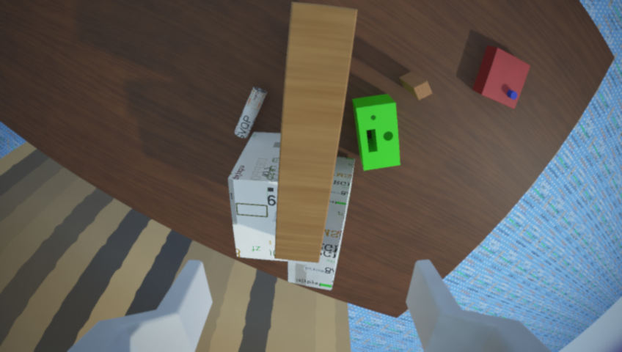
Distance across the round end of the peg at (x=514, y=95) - 1.1cm
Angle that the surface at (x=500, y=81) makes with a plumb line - 90 degrees
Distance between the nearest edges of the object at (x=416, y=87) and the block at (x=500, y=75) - 8.3cm
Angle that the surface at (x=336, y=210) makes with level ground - 90 degrees
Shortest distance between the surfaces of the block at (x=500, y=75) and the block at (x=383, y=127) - 11.9cm
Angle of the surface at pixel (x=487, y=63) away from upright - 0 degrees
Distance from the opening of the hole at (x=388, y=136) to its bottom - 1.1cm
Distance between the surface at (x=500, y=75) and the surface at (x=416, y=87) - 13.3cm
